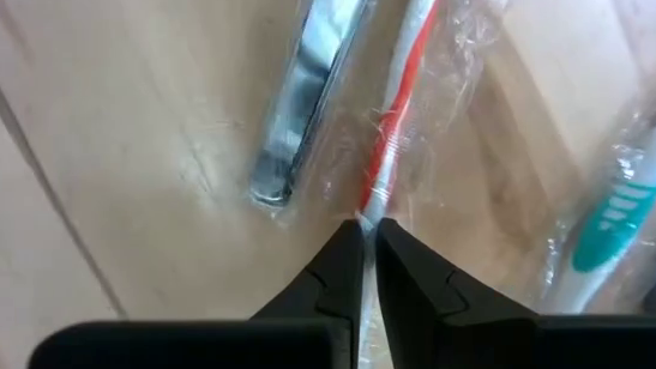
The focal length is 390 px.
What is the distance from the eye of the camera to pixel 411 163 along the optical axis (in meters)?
0.116

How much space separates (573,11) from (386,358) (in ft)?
0.402

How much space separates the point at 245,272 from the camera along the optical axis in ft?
0.377

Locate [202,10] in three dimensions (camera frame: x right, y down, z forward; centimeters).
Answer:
(-3.5, -4.8, 10.7)

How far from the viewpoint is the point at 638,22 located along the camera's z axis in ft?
0.388

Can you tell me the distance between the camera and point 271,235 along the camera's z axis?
11.4cm

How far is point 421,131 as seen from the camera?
115mm

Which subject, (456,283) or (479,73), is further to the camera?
(479,73)

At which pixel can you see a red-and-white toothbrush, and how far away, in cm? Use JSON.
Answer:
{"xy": [399, 95], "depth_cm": 10.9}

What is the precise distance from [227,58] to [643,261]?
0.148 meters

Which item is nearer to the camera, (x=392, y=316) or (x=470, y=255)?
(x=392, y=316)

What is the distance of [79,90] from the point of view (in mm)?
106

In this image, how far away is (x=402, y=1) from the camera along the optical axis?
11.1cm

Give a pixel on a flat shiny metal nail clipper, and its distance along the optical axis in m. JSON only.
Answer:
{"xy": [306, 82], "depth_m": 0.108}

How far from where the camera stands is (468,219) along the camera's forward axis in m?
0.119

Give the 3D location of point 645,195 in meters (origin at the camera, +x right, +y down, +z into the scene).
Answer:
(0.099, 0.004, 0.117)

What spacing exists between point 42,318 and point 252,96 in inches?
3.37

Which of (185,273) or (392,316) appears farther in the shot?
(185,273)

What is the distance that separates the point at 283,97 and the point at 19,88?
0.229ft

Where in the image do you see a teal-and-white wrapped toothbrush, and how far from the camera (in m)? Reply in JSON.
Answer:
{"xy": [629, 189], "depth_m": 0.119}
